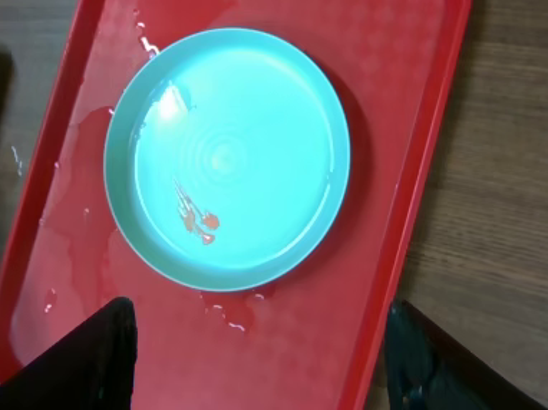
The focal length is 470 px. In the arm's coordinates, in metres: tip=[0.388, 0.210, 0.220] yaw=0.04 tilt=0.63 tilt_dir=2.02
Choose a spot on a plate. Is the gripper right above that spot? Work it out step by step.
Plate: at (227, 145)
Going straight down, the gripper lands at: (354, 248)
Offset right in the image ≈ -0.090 m
Offset up in the image ≈ 0.073 m
Image right, in the arm's axes = (cos(yaw), sin(yaw)) = (cos(0.04), sin(0.04)) = (0.999, 0.040)
Image up, in the arm's axes = (-sin(yaw), cos(yaw)) = (-0.040, 0.999)
Move = offset right × image right + offset up × image up = -0.090 × (0.999, 0.040) + 0.073 × (-0.040, 0.999) = (-0.093, 0.069) m
Goal = tip + move = (0.388, 0.210) + (-0.093, 0.069) = (0.295, 0.279) m
Distance to move = √((-0.093)² + 0.069²) = 0.116 m
Lined up (within 0.02 m)? 0.116 ≥ 0.02, so no
